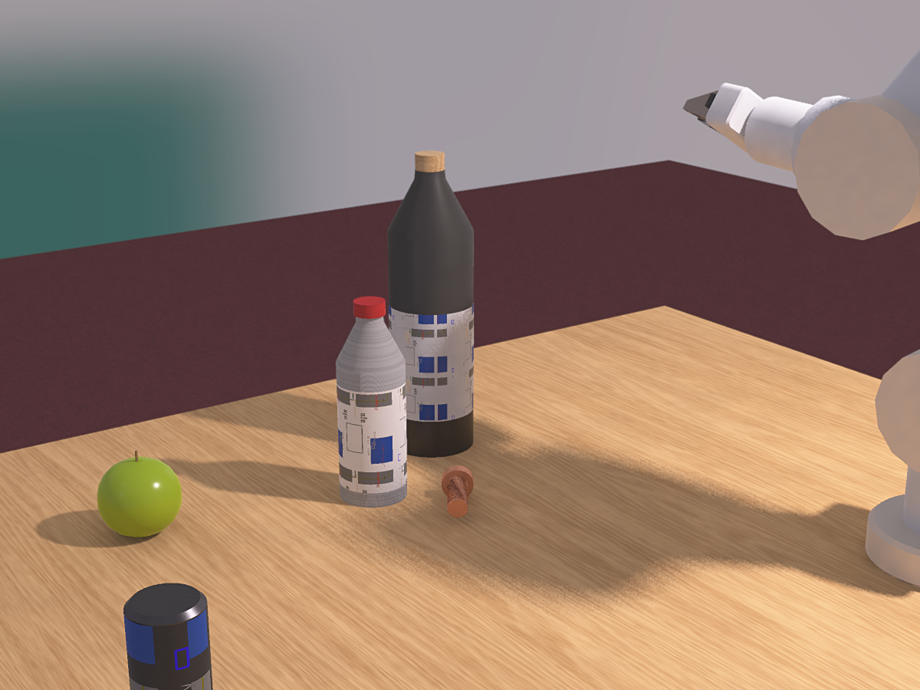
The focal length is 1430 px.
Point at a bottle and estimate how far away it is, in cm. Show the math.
Pixel: (371, 411)
Opposite edges: (369, 296), (373, 506)
Size in the image = √((373 - 369)² + (506 - 296)²) = 210 px
Real size ≈ 20.3 cm
Depth = focal length · real size / size in the image = 1430 · 20.3 / 210 = 138.2 cm
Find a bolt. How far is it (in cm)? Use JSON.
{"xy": [457, 489], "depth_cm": 134.9}
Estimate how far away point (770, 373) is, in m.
1.734
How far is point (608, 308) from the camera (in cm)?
488.0
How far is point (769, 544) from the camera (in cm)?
129.2
